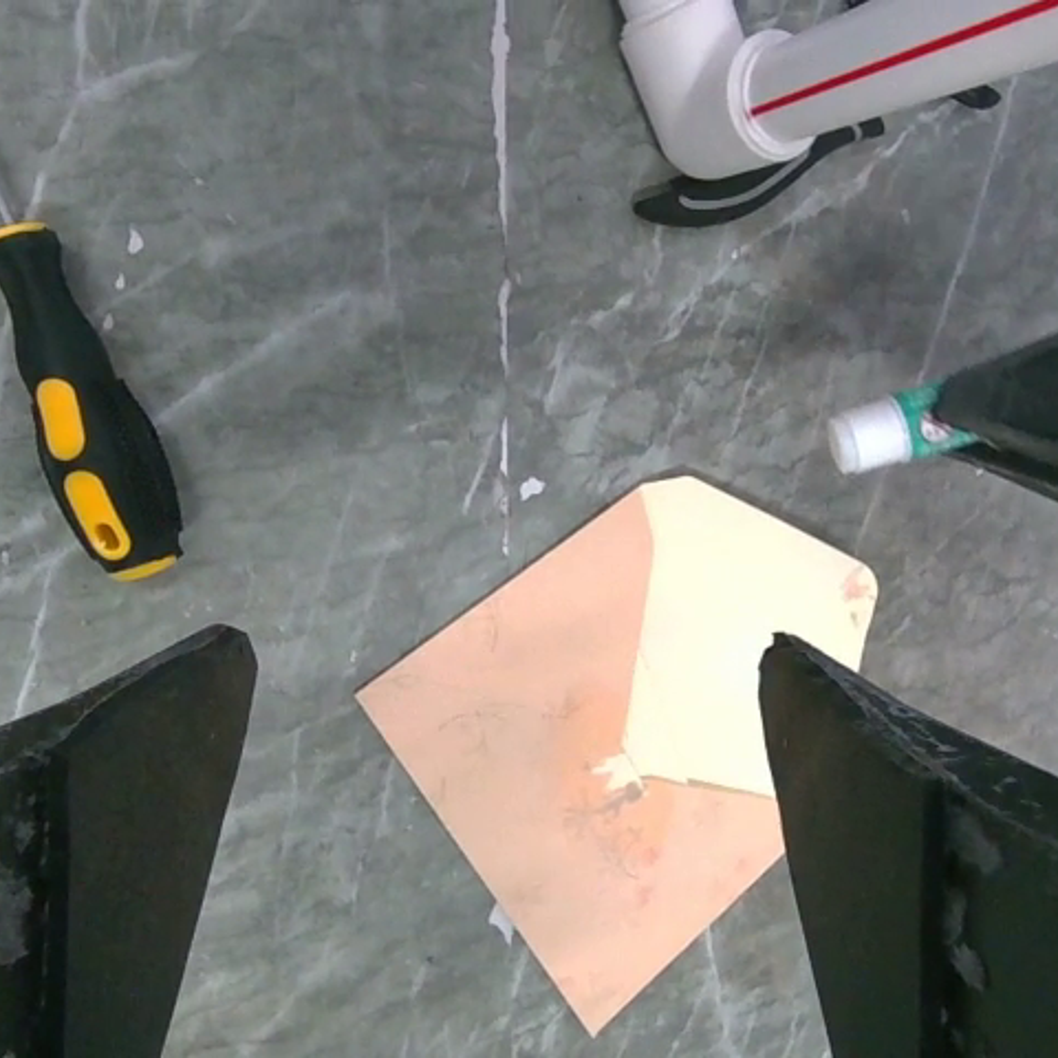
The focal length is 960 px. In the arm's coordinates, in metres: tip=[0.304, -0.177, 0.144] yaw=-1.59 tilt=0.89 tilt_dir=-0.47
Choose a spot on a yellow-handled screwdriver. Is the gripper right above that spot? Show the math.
Yellow-handled screwdriver: at (100, 446)
Going straight down, the gripper lands at: (298, 548)
Error right in the picture ≈ -0.052 m
Error up in the picture ≈ 0.029 m
Picture right, in the arm's axes = (cos(yaw), sin(yaw)) = (cos(-1.59), sin(-1.59)) = (-0.019, -1.000)
Picture up, in the arm's axes = (-sin(yaw), cos(yaw)) = (1.000, -0.019)
Move = error right × picture right + error up × picture up = -0.052 × (-0.019, -1.000) + 0.029 × (1.000, -0.019) = (0.030, 0.051) m
Goal = tip + move = (0.304, -0.177) + (0.030, 0.051) = (0.334, -0.126) m
Distance to move = √(0.030² + 0.051²) = 0.059 m
Lined up (within 0.02 m)? 0.059 ≥ 0.02, so no
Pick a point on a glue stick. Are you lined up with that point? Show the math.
Glue stick: at (891, 430)
Going straight down, the gripper lands at: (298, 548)
Error right in the picture ≈ 0.143 m
Error up in the picture ≈ 0.034 m
Picture right, in the arm's axes = (cos(yaw), sin(yaw)) = (cos(-1.59), sin(-1.59)) = (-0.019, -1.000)
Picture up, in the arm's axes = (-sin(yaw), cos(yaw)) = (1.000, -0.019)
Move = error right × picture right + error up × picture up = 0.143 × (-0.019, -1.000) + 0.034 × (1.000, -0.019) = (0.031, -0.144) m
Goal = tip + move = (0.304, -0.177) + (0.031, -0.144) = (0.335, -0.321) m
Distance to move = √(0.031² + (-0.144)²) = 0.147 m
Lined up (within 0.02 m)? 0.147 ≥ 0.02, so no
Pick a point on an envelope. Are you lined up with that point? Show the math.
Envelope: at (567, 715)
Going straight down, the gripper lands at: (298, 548)
Error right in the picture ≈ 0.086 m
Error up in the picture ≈ -0.060 m
Picture right, in the arm's axes = (cos(yaw), sin(yaw)) = (cos(-1.59), sin(-1.59)) = (-0.019, -1.000)
Picture up, in the arm's axes = (-sin(yaw), cos(yaw)) = (1.000, -0.019)
Move = error right × picture right + error up × picture up = 0.086 × (-0.019, -1.000) + (-0.060) × (1.000, -0.019) = (-0.062, -0.085) m
Goal = tip + move = (0.304, -0.177) + (-0.062, -0.085) = (0.242, -0.262) m
Distance to move = √((-0.062)² + (-0.085)²) = 0.105 m
Lined up (within 0.02 m)? 0.105 ≥ 0.02, so no
